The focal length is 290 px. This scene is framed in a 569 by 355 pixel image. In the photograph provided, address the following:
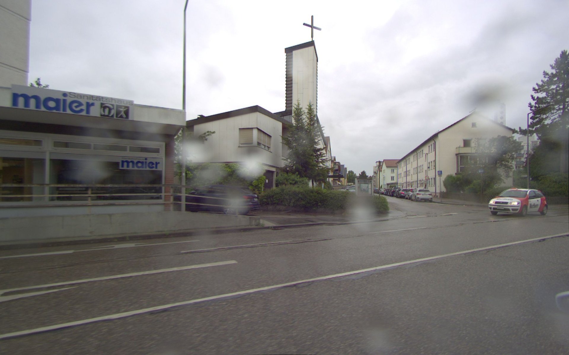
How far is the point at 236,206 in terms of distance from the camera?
37.0ft

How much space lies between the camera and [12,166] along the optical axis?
16872mm

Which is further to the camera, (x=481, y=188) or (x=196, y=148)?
(x=481, y=188)

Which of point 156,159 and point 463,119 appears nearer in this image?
point 156,159

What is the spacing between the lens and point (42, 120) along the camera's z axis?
9585 millimetres

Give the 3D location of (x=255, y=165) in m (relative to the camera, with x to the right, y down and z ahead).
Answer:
(-2.03, -0.90, 19.01)

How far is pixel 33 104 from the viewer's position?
8.42m

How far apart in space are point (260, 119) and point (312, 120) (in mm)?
7946

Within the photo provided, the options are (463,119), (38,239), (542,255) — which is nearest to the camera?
(542,255)

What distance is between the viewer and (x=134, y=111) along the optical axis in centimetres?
974

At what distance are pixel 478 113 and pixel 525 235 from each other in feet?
131

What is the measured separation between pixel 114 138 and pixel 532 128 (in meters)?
42.5

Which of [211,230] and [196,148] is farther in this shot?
[196,148]

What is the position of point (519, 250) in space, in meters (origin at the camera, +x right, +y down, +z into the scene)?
(5.24, 1.53, 6.55)

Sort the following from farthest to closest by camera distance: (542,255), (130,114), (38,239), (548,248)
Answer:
(130,114)
(38,239)
(548,248)
(542,255)

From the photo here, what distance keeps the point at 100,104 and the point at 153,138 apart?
2.29 m

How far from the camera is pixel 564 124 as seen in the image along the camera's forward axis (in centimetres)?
3459

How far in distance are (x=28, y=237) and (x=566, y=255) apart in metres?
13.3

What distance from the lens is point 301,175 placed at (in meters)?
26.1

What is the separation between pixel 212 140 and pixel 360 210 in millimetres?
12792

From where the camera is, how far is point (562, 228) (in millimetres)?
9842

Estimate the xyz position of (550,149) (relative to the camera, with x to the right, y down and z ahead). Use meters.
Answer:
(31.76, -3.52, 35.18)

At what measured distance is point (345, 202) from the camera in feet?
56.2
